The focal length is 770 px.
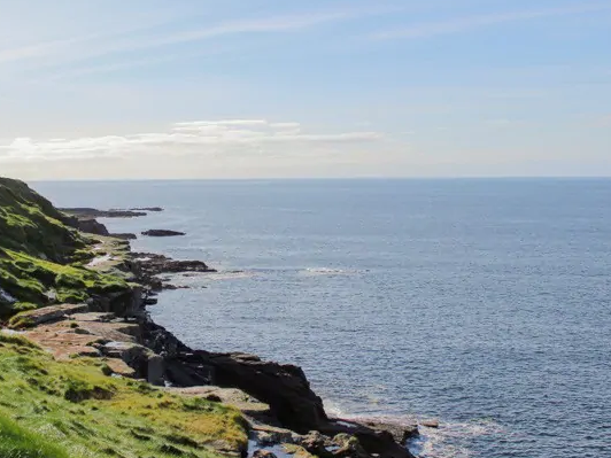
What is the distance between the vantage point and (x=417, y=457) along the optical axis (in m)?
50.2

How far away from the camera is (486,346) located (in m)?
80.4

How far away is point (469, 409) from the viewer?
61.0 meters

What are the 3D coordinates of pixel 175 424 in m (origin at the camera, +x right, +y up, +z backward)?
(-5.50, -8.18, -32.35)

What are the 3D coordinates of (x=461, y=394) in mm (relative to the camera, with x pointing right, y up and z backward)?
(12412, -13340, -64636)

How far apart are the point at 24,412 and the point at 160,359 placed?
28476 mm

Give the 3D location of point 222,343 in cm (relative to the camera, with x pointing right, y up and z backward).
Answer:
(-866, -1180, -7951)

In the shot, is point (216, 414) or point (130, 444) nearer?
point (130, 444)

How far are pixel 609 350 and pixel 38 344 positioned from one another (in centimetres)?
5588

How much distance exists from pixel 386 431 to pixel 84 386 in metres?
21.9

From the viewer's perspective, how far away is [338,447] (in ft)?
128

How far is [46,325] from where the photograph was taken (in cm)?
5674

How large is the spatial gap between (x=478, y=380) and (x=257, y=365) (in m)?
20.5

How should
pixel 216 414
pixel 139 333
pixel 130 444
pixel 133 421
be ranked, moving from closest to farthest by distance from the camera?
pixel 130 444
pixel 133 421
pixel 216 414
pixel 139 333

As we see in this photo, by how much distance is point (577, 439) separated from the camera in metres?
54.8

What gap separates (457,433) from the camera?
56.0 metres

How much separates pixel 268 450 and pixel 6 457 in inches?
830

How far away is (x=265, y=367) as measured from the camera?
192 feet

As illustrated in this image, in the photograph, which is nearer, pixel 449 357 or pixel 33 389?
pixel 33 389

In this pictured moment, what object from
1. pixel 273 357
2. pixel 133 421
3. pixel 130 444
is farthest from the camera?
pixel 273 357

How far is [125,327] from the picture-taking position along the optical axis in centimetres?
5791

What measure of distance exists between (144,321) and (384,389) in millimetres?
23744

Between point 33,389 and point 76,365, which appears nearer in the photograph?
point 33,389
